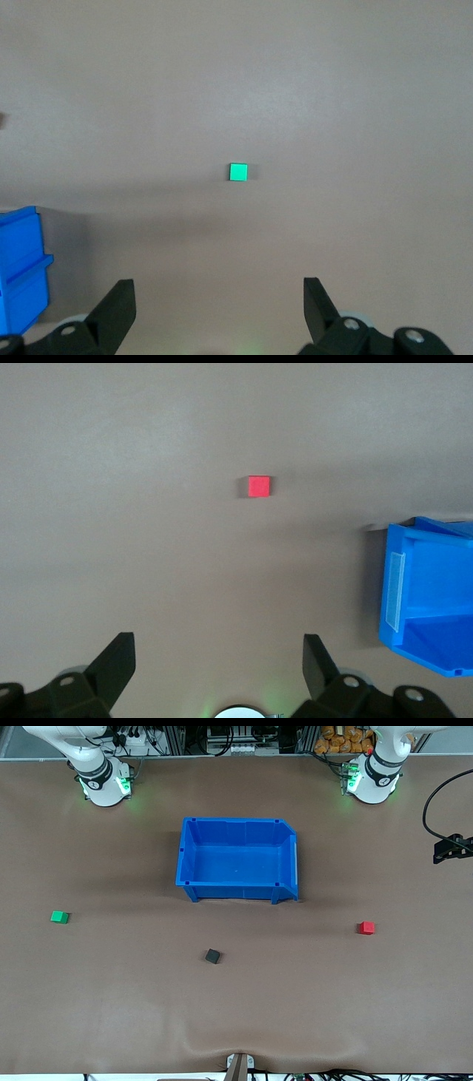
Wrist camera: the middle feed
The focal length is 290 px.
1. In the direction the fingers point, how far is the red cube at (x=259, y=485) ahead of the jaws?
0.342 m
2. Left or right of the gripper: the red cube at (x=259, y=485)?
Right
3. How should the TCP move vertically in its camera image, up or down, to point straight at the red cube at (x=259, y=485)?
Up
